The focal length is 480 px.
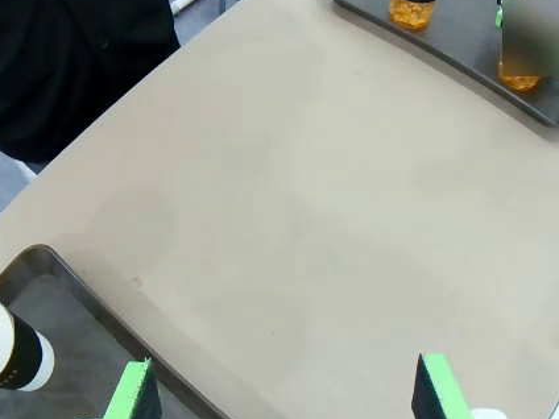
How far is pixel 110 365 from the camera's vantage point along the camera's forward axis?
414mm

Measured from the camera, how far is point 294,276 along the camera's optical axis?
45.5 centimetres

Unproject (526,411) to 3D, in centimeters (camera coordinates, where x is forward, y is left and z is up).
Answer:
(39.2, -24.2, -19.5)

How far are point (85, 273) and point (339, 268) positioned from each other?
256 mm

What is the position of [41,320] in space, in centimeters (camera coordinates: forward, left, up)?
(43.1, 23.9, -11.2)

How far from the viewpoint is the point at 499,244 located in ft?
1.535

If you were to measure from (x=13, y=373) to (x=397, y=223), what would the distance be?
1.272ft

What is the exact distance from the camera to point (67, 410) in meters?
0.394

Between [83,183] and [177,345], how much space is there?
21.3cm

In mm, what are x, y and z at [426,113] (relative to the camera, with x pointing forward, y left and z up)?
(540, -174, 113)

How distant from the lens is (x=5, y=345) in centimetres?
31.3

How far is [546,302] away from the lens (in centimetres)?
43.9

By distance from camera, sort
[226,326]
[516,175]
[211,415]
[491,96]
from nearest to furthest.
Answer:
[211,415] → [226,326] → [516,175] → [491,96]

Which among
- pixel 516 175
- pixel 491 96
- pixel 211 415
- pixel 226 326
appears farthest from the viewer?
pixel 491 96

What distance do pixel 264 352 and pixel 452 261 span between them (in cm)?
20.8

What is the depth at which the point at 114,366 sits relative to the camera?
41.4cm

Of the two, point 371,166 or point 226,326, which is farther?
point 371,166

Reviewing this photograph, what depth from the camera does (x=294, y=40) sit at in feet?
1.944

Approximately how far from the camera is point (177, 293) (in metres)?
0.448

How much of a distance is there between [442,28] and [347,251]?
35.8 centimetres

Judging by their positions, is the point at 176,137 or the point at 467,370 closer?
the point at 467,370

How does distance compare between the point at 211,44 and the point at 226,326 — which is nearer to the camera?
the point at 226,326
